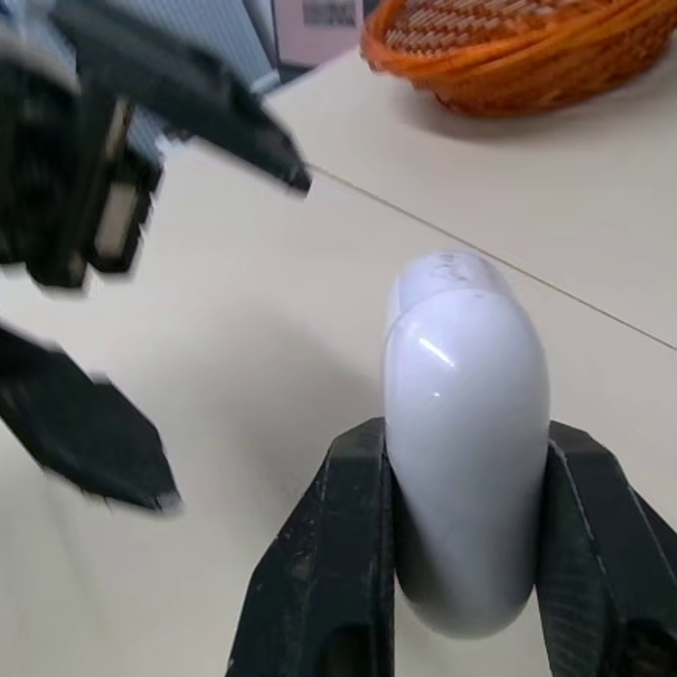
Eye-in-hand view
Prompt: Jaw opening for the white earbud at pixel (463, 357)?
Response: approx. 2.0 centimetres

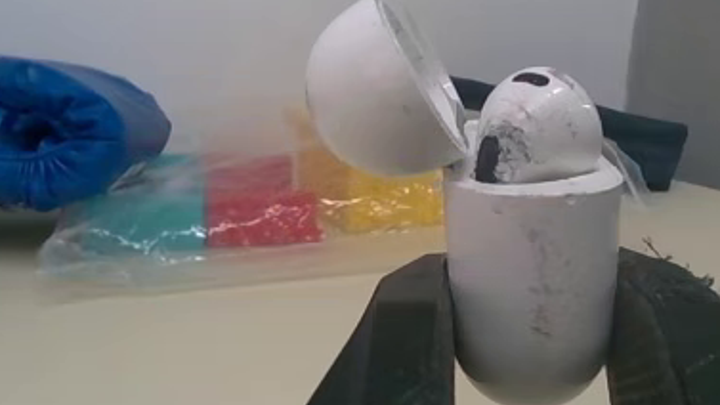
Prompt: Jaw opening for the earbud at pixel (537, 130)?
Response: approx. 1.4 centimetres

